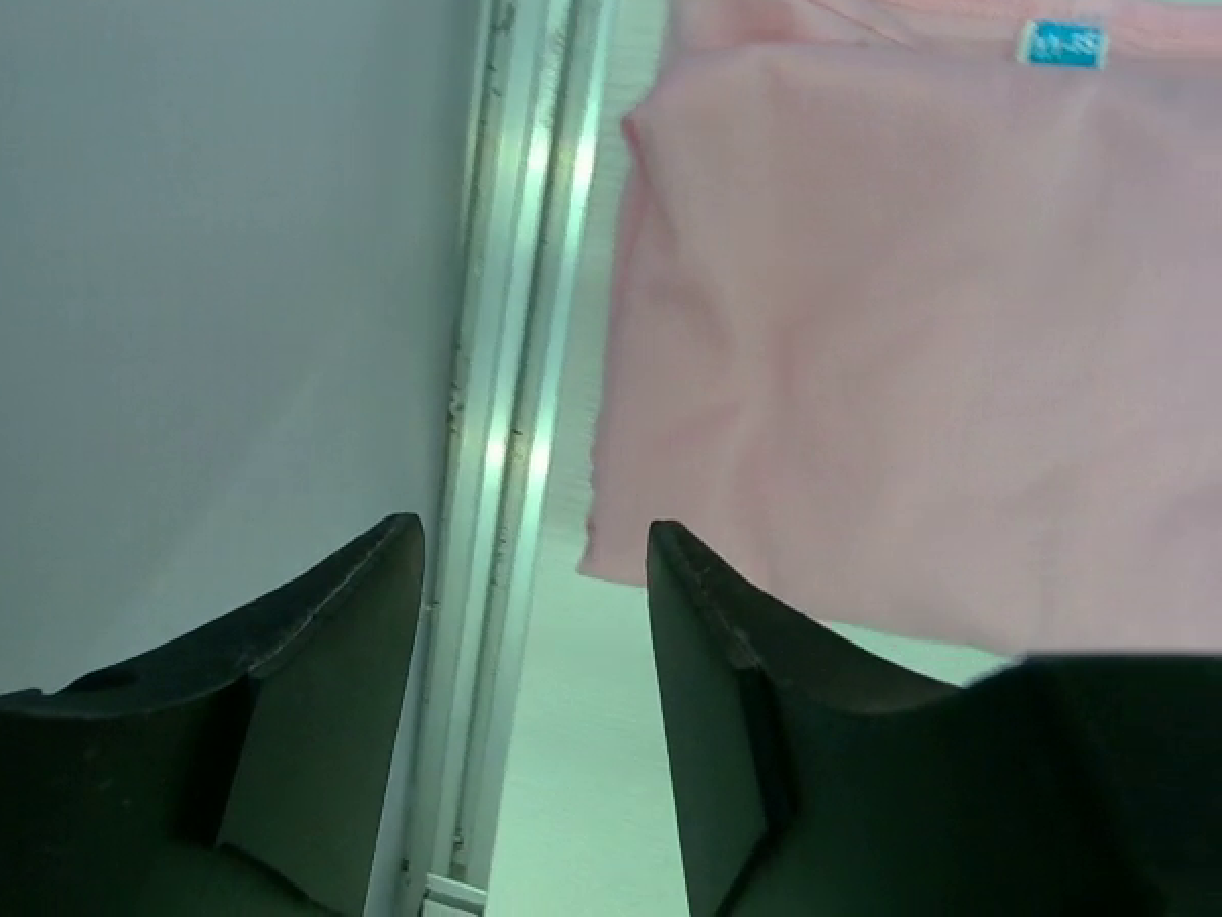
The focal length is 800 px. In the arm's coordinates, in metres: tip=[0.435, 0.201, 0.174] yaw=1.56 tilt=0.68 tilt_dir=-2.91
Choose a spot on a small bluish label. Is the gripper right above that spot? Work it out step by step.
Small bluish label: pixel (1052, 43)
Going straight down, the gripper lands at: (628, 396)
Offset right in the picture ≈ 0.127 m
Offset up in the picture ≈ 0.115 m
Picture right, in the arm's axes = (cos(yaw), sin(yaw)) = (cos(1.56), sin(1.56)) = (0.011, 1.000)
Picture up, in the arm's axes = (-sin(yaw), cos(yaw)) = (-1.000, 0.011)
Move = offset right · picture right + offset up · picture up = 0.127 · (0.011, 1.000) + 0.115 · (-1.000, 0.011) = (-0.114, 0.128) m
Goal = tip + move = (0.435, 0.201) + (-0.114, 0.128) = (0.321, 0.329) m
Length of the move = √((-0.114)² + 0.128²) = 0.171 m
Lined up (within 0.02 m)? 0.171 ≥ 0.02, so no
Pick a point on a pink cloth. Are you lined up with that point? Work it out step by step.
Pink cloth: pixel (918, 346)
Going straight down, the gripper lands at: (628, 396)
Offset right in the picture ≈ 0.100 m
Offset up in the picture ≈ 0.022 m
Picture right, in the arm's axes = (cos(yaw), sin(yaw)) = (cos(1.56), sin(1.56)) = (0.011, 1.000)
Picture up, in the arm's axes = (-sin(yaw), cos(yaw)) = (-1.000, 0.011)
Move = offset right · picture right + offset up · picture up = 0.100 · (0.011, 1.000) + 0.022 · (-1.000, 0.011) = (-0.021, 0.100) m
Goal = tip + move = (0.435, 0.201) + (-0.021, 0.100) = (0.414, 0.301) m
Length of the move = √((-0.021)² + 0.100²) = 0.102 m
Lined up (within 0.02 m)? 0.102 ≥ 0.02, so no
